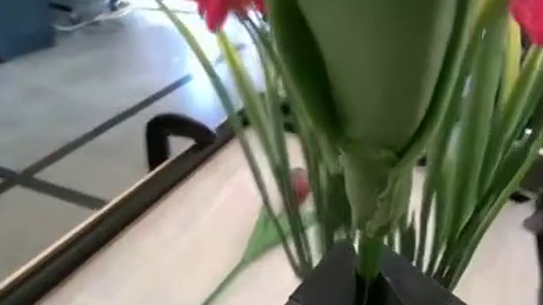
* **viewer distance to pixel x=46, y=205 (m):** 1.77
* **viewer distance to pixel x=168, y=33 (m):** 3.60
* **viewer distance to pixel x=87, y=154 (m):** 2.10
* **viewer distance to pixel x=105, y=85 (m):** 2.74
